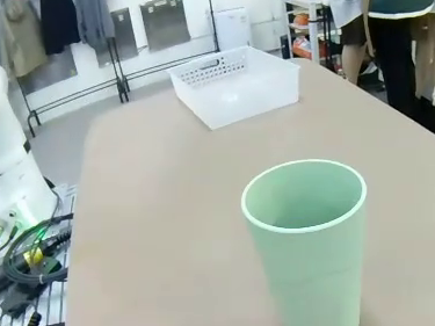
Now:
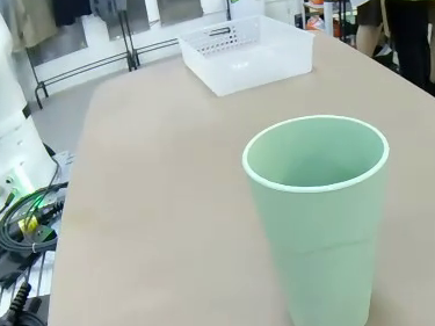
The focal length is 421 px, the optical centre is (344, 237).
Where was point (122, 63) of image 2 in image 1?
[112, 89]
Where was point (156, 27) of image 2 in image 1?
[144, 52]
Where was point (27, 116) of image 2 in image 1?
[27, 151]
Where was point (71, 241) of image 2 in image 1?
[80, 273]
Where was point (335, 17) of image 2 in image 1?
[320, 37]
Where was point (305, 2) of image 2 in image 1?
[290, 23]
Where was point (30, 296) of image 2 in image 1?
[41, 325]
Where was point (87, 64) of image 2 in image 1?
[78, 91]
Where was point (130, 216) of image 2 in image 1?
[135, 248]
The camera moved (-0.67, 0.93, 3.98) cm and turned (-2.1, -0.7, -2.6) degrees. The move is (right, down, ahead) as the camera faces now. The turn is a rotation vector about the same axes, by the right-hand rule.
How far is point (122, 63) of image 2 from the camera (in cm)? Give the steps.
In image 1: (112, 89)
Lens distortion: too large to triangulate
Estimated depth ≈ 331.9 cm
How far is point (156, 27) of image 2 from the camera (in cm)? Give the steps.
In image 1: (144, 52)
Lens distortion: too large to triangulate
Estimated depth ≈ 323.8 cm
